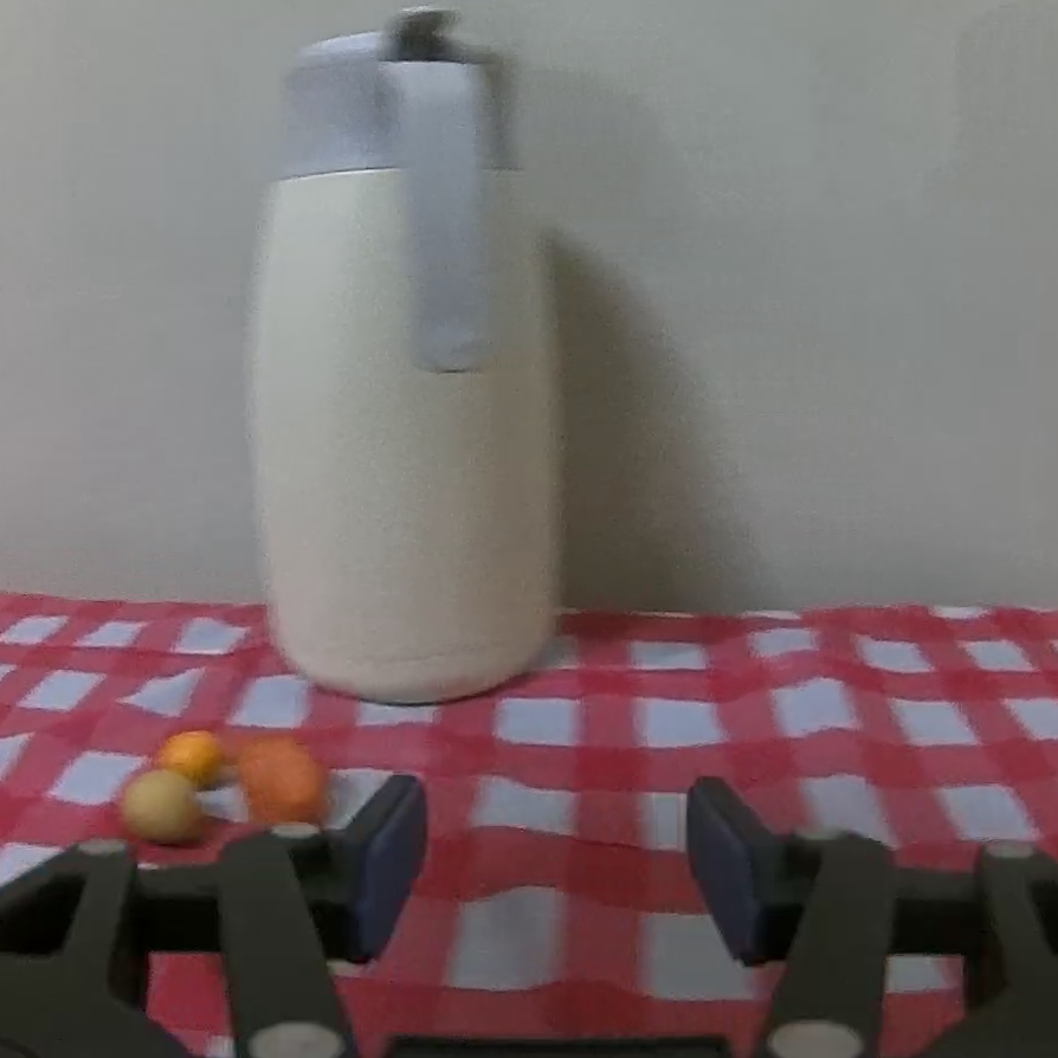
Starting at the yellowish round fruit at 160,807 in the picture, which direction, left or right, leads horizontally to the cream thermos jug at 412,446? Return JSON. Answer: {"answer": "right"}
Filling the blank in 'the yellowish round fruit at 160,807 is to the ___ of the cream thermos jug at 412,446', which word makes it false, left or right? Return JSON. Answer: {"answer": "right"}
If a lidar swept both from the same distance, which of the cream thermos jug at 412,446 or the yellowish round fruit at 160,807 would it hit with more beams? Return JSON. Answer: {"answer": "the cream thermos jug"}
Would the small orange fruit at 189,754 be left of centre in a horizontally flipped copy of this image? Return JSON. Answer: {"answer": "no"}
Suppose someone pokes the small orange fruit at 189,754 so it slides right in the picture; does it go toward the centre or away from the centre of the frame? Return JSON. Answer: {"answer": "toward the centre"}
